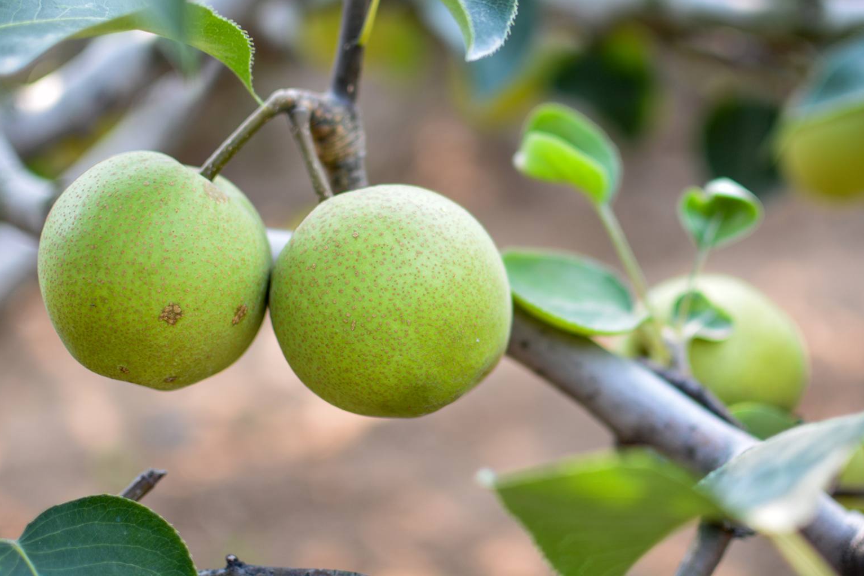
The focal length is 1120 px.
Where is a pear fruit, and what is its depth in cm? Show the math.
Position in the image: (153, 271)
Edges: (69, 187), (237, 355)
Size in pixels = √((237 - 69)² + (355 - 187)²) = 238 px
Physical size ≈ 5.4 cm
Distance = focal length × physical size / size in pixels = 1120 × 5.4 / 238 = 25.4 cm
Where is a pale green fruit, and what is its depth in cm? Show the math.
Position in the image: (390, 300)
Edges: (273, 279), (511, 324)
Size in pixels = √((511 - 273)² + (324 - 279)²) = 242 px
Physical size ≈ 5.7 cm
Distance = focal length × physical size / size in pixels = 1120 × 5.7 / 242 = 26.4 cm
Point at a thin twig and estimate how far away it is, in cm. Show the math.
Position in the image: (248, 131)
Edges: (200, 174), (293, 91)
Size in pixels = √((293 - 200)² + (174 - 91)²) = 125 px
Physical size ≈ 3.1 cm
Distance = focal length × physical size / size in pixels = 1120 × 3.1 / 125 = 27.8 cm
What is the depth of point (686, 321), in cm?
36.9
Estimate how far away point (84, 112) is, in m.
0.539
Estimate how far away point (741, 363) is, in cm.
37.8
